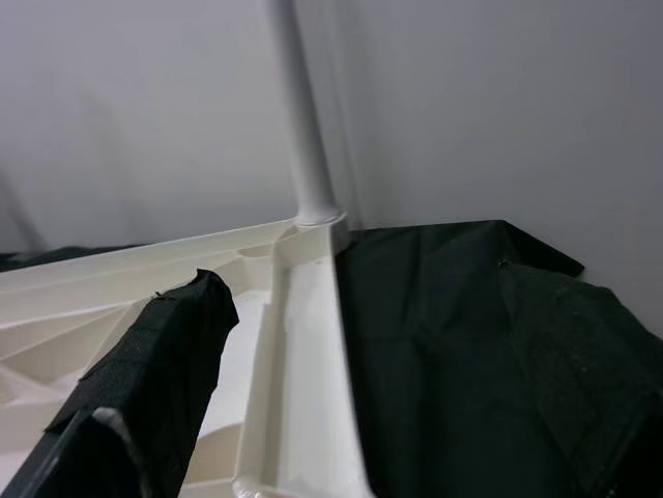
1. Work out how far the surface at (50,320) is from the camera's viewpoint. In mm, please. Use a full sentence.
The camera is separated from the surface at (50,320) by 355 mm.
2. Work out how far the surface at (556,337) is from the camera's viewpoint. In mm, please. Use a full sentence.
The camera is separated from the surface at (556,337) by 76 mm.
3. Work out how far the surface at (432,126) is from the camera's viewpoint. In mm, please. Use a full sentence.
The camera is separated from the surface at (432,126) by 399 mm.
4. Work out how far the surface at (275,33) is from the camera's viewpoint. In mm, please. Use a full sentence.
The camera is separated from the surface at (275,33) by 407 mm.
5. Work out how far the surface at (268,16) is from the camera's viewpoint. In mm, please. Use a full sentence.
The camera is separated from the surface at (268,16) by 402 mm.
6. Work out how far the surface at (271,321) is from the camera's viewpoint. In mm, please. Use a full sentence.
The camera is separated from the surface at (271,321) by 288 mm.
7. i need the depth for the surface at (274,389)
In mm, please. Use a full sentence.
The estimated depth of the surface at (274,389) from the camera is 231 mm.
